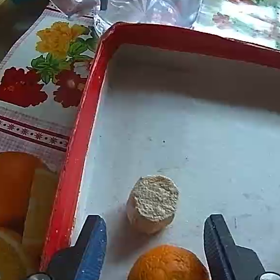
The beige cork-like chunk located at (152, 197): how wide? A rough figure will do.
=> approx. 2 cm
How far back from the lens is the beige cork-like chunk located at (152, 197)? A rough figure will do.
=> approx. 13 cm
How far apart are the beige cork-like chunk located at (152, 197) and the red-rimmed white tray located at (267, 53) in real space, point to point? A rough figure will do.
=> approx. 13 cm
